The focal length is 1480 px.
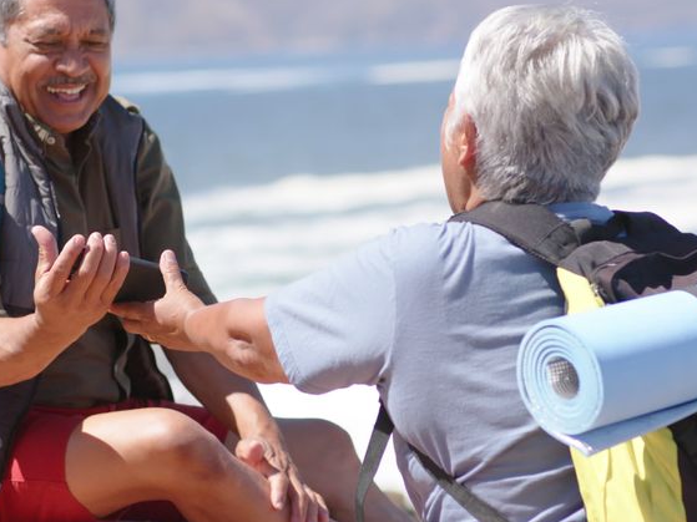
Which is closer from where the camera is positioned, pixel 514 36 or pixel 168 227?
pixel 514 36

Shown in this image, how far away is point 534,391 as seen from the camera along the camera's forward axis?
6.86 feet

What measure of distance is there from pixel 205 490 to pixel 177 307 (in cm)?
45

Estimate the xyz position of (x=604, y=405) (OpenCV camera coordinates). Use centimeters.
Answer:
(34, 19, 197)

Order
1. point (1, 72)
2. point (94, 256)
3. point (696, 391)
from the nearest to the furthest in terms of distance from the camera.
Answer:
1. point (696, 391)
2. point (94, 256)
3. point (1, 72)

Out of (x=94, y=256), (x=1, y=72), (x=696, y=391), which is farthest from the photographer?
(x=1, y=72)

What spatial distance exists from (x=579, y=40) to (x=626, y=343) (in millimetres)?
562

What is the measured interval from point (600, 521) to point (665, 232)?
1.64 ft

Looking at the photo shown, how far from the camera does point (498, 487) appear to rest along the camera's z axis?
2413 mm

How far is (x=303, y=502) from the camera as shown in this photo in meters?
3.17

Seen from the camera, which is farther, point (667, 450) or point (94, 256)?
point (94, 256)

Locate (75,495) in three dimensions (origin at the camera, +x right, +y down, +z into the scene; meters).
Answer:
(-0.59, 0.50, 3.16)

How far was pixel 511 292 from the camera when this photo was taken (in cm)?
233

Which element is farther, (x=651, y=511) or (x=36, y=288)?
(x=36, y=288)

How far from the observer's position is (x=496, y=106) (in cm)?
232

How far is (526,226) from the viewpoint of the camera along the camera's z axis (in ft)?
7.70

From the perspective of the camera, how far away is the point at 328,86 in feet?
249

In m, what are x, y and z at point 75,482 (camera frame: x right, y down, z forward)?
(-0.58, 0.47, 3.13)

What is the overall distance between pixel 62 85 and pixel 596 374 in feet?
5.55

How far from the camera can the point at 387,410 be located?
8.04 ft

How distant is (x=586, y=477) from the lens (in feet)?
7.29

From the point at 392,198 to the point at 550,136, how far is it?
21105 millimetres

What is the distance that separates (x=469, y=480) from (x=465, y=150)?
0.54 m
